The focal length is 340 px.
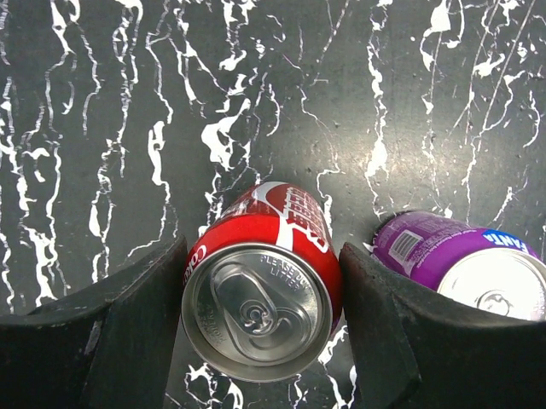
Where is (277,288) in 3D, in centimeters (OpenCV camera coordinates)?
(0.3, 2.2, 9.2)

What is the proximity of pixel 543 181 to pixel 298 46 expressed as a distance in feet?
0.679

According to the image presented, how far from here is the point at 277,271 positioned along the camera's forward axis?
0.365 feet

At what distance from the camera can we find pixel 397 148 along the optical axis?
0.829 feet

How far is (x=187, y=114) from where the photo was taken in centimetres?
27.0

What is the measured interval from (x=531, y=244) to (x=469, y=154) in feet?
0.270

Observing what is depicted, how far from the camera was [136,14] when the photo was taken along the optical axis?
0.268 meters

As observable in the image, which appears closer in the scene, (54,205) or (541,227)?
(541,227)

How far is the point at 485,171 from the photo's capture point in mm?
246

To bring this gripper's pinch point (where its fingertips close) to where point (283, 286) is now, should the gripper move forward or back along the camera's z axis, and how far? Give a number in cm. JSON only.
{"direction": "back", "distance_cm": 5.7}

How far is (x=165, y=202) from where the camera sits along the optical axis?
0.279 metres

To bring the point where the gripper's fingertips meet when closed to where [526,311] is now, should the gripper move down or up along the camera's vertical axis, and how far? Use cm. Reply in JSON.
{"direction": "down", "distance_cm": 2.6}

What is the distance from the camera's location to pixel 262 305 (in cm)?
9.3

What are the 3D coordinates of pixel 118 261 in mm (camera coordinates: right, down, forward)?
(-129, 47, 288)

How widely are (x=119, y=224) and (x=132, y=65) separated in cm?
13.3

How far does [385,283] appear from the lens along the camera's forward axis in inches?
3.87

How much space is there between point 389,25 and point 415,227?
0.153 meters

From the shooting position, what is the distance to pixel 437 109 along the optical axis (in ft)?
0.809

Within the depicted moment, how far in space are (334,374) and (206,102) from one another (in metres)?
0.263

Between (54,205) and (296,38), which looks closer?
(296,38)

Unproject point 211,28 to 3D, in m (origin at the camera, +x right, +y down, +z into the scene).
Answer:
(-0.044, -0.141, 0.262)

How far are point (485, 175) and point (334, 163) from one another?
0.367 feet

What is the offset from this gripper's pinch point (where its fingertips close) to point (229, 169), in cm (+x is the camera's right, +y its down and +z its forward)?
(-2.8, -4.9, 12.1)

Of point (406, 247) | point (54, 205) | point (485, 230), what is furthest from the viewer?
point (54, 205)

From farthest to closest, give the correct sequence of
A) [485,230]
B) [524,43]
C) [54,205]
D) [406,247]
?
[54,205] > [524,43] > [406,247] > [485,230]

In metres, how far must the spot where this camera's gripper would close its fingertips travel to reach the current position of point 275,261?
0.037

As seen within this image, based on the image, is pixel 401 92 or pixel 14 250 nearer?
pixel 401 92
